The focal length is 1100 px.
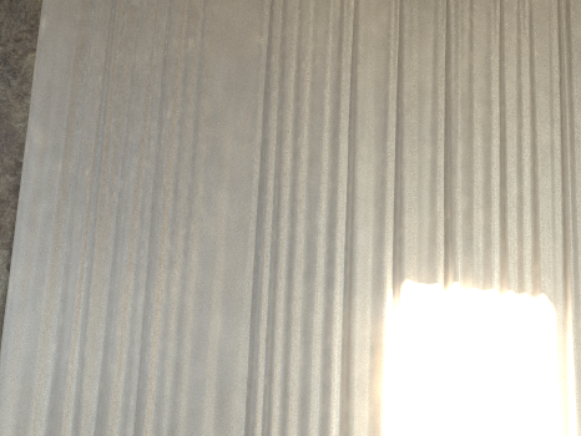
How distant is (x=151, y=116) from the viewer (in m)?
12.0

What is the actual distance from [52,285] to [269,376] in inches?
95.8

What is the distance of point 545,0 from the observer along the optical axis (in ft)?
44.6

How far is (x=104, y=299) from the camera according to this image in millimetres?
11210

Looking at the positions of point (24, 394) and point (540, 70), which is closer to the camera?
point (24, 394)

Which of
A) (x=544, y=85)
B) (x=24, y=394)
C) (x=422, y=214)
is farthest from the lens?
(x=544, y=85)

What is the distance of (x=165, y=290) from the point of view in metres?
11.4

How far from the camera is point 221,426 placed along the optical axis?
11.1 m

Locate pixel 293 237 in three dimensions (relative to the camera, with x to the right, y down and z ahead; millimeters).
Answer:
(27, 216, 11865)

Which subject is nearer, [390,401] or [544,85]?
[390,401]

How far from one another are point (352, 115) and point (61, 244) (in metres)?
3.61

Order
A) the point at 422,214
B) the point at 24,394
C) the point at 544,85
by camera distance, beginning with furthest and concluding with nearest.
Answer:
the point at 544,85 → the point at 422,214 → the point at 24,394

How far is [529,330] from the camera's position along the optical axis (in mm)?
12239

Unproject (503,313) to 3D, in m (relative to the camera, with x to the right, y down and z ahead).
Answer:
(2.33, 1.06, 12.24)

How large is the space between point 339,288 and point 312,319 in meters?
0.51

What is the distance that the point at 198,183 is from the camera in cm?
1180

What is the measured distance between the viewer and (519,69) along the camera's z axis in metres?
13.2

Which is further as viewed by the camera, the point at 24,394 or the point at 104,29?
the point at 104,29

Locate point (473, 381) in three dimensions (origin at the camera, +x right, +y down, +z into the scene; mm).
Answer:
(1954, 1770, 11859)

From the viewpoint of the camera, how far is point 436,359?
1184 cm

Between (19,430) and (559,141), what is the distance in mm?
6949

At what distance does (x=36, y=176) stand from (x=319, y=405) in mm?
3819

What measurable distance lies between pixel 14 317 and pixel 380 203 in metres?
4.18
